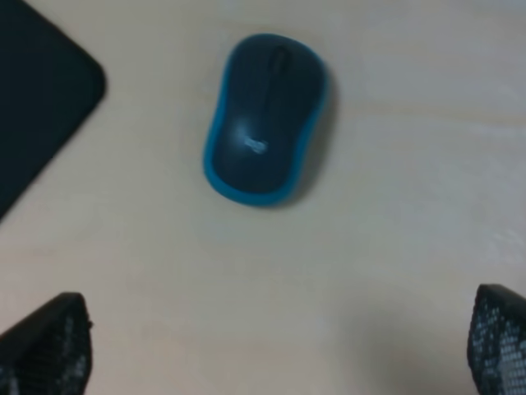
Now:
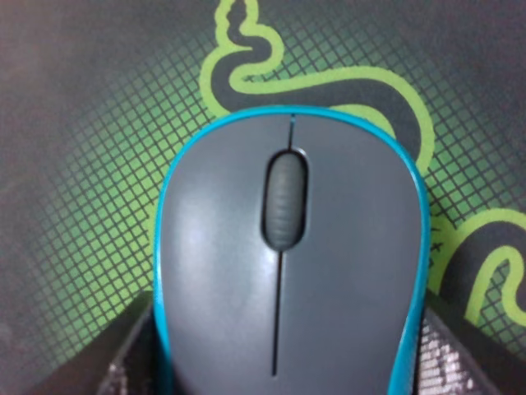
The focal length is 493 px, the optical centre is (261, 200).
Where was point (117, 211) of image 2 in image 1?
out of view
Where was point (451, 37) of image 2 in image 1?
out of view
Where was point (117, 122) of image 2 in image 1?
out of view
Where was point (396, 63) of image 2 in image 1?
out of view
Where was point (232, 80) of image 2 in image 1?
out of view
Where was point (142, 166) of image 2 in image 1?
out of view
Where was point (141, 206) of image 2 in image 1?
out of view
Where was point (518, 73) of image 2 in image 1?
out of view
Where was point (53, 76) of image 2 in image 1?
out of view
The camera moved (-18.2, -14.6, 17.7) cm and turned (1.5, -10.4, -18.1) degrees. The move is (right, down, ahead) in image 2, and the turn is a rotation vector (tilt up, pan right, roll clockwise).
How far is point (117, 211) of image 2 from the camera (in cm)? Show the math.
Same point in image 1: out of view, so can't triangulate
Estimated depth: about 15.8 cm
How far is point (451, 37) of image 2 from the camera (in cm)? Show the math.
Same point in image 1: out of view, so can't triangulate
Estimated depth: about 15.3 cm
